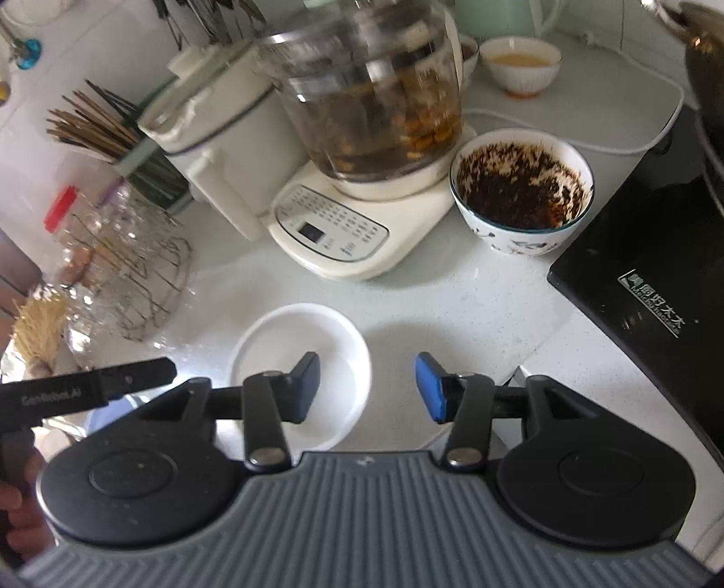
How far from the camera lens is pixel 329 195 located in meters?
0.333

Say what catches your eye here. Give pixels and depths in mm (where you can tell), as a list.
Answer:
- patterned bowl (521, 190): 290 mm
- black hob (656, 281)
- small white bowl (341, 377): 271 mm

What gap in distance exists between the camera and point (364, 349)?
0.224 metres

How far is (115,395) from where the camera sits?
0.458 feet

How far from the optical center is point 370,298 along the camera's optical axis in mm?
301

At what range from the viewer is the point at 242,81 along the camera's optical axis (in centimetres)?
27.4

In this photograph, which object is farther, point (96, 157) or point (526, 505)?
point (96, 157)

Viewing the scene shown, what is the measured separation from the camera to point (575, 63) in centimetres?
40.1

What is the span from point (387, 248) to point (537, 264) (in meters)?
0.135

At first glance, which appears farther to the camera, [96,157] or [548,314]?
[96,157]

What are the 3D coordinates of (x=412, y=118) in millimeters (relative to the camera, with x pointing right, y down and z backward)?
(37, -123, -237)

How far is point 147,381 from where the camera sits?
0.556ft

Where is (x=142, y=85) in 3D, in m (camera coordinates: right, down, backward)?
(-0.370, -0.318, -0.394)

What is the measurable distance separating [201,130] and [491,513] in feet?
1.167

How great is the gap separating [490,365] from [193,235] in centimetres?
41.5

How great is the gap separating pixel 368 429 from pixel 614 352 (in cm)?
20.8

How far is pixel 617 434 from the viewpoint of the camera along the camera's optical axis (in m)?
0.051

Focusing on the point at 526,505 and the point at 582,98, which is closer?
the point at 526,505
